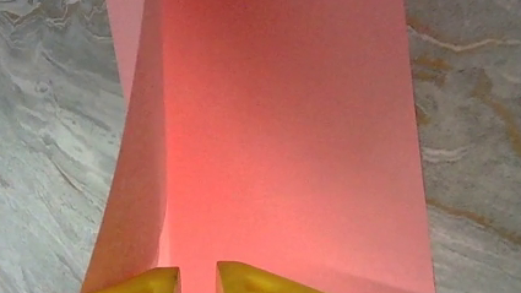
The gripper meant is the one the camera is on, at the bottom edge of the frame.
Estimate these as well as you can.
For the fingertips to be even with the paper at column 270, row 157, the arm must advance 4.1 cm.
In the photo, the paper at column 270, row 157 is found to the right of the gripper.
